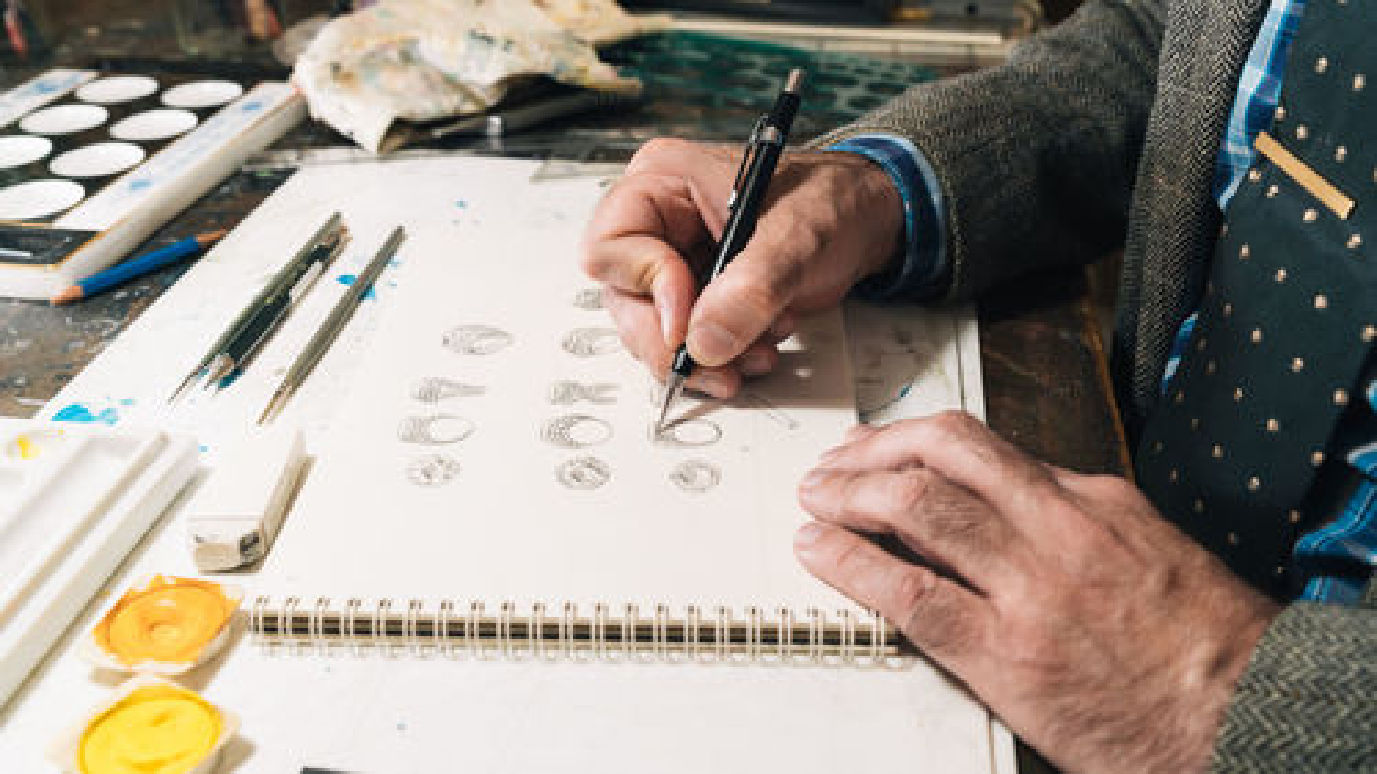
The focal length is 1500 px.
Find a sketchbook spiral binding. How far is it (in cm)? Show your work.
Position in the image: (579, 632)
Endpoints: (249, 621), (899, 648)
Size in pixels = √((899 - 249)² + (648 - 621)²) = 651 px
Real size ≈ 18.3 cm
Distance = focal length × real size / size in pixels = 1500 × 18.3 / 651 = 42.2 cm
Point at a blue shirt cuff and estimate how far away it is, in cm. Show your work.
Position in the image: (915, 218)
Endpoints: (893, 136), (921, 296)
Size in pixels = √((921 - 893)² + (296 - 136)²) = 162 px
Real size ≈ 6.3 cm
Distance = focal length × real size / size in pixels = 1500 × 6.3 / 162 = 58.3 cm
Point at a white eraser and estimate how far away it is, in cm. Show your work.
Position in the image: (246, 499)
Endpoints: (202, 571), (290, 428)
Size in pixels = √((290 - 202)² + (571 - 428)²) = 168 px
Real size ≈ 5.0 cm
Distance = focal length × real size / size in pixels = 1500 × 5.0 / 168 = 44.6 cm
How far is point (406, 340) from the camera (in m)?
0.532
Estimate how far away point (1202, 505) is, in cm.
54.3
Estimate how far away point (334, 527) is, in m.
0.449
